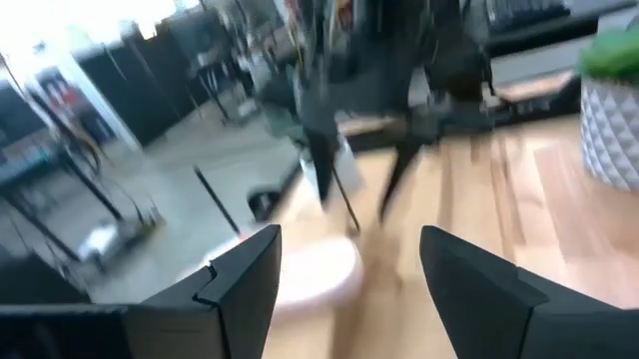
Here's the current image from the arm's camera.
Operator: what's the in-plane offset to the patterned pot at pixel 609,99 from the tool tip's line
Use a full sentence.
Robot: Aiming the tool tip at the patterned pot at pixel 609,99 without moving forward requires 30.9cm right and 2.2cm up.
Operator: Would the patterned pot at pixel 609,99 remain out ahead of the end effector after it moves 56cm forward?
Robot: no
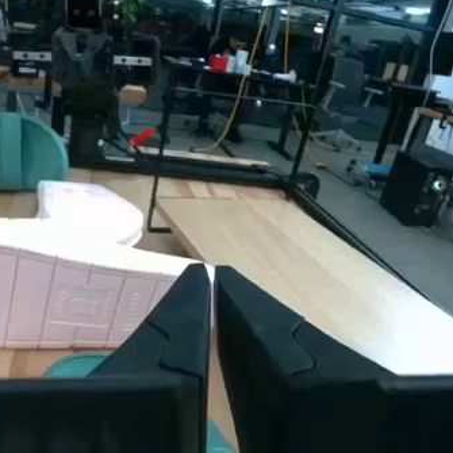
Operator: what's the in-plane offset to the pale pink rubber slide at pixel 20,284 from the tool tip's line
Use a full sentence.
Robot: Aiming the tool tip at the pale pink rubber slide at pixel 20,284 without moving forward requires 11.9cm left and 10.0cm down.
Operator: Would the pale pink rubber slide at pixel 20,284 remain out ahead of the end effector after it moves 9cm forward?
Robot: yes
